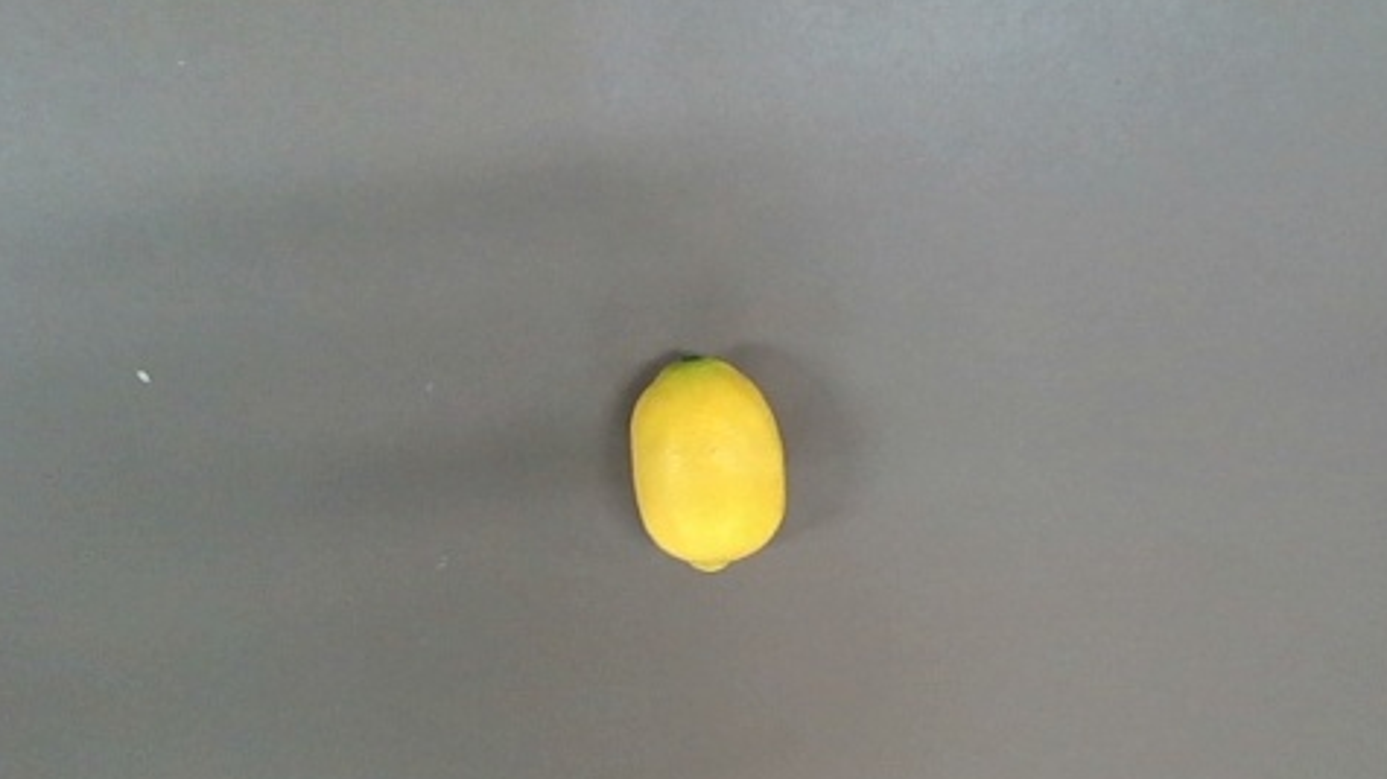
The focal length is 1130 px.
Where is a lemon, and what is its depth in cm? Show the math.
Pixel: (702, 427)
Edges: (708, 357), (708, 570)
Size in the image = 570 - 357 = 213 px
Physical size ~ 8.8 cm
Depth = focal length * physical size / size in the image = 1130 * 8.8 / 213 = 46.7 cm
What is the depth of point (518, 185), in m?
0.469
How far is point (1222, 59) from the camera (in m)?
0.474
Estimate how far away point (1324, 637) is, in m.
0.559
